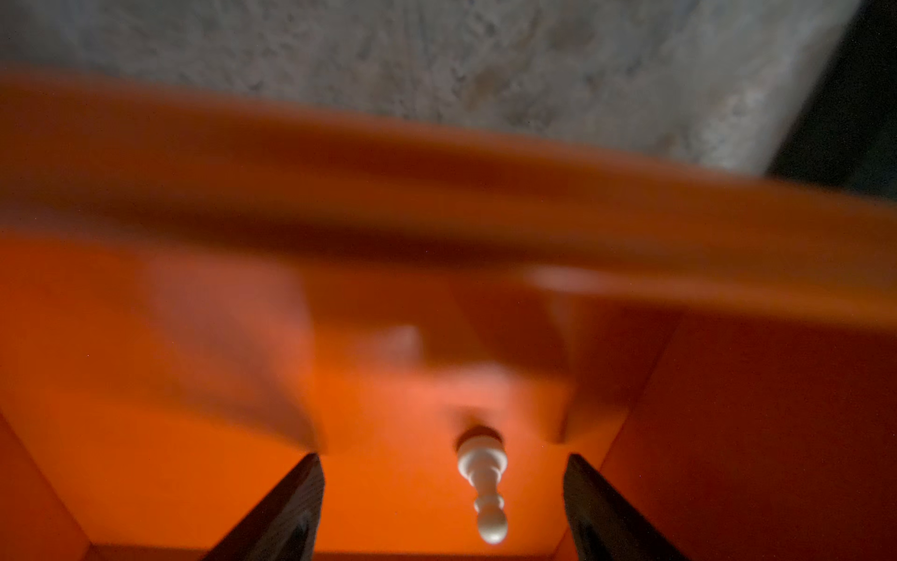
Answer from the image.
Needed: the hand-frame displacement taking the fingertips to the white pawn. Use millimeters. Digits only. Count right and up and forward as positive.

13, 3, 4

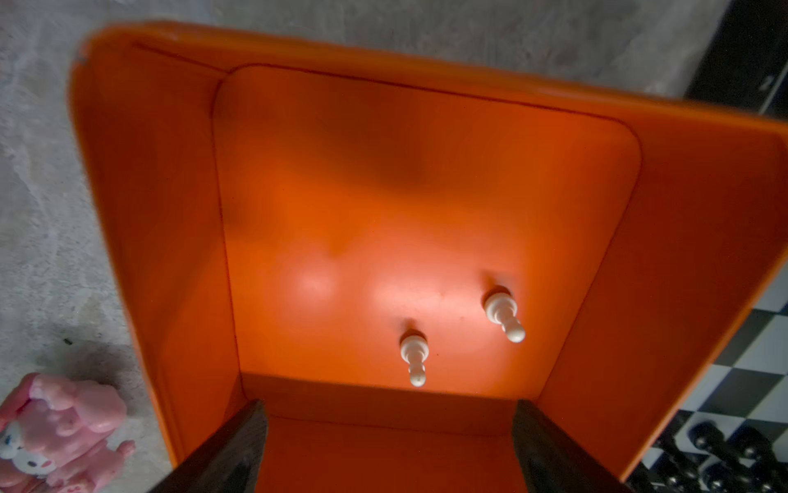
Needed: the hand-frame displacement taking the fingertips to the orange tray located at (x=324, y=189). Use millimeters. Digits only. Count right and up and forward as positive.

-27, 56, 61

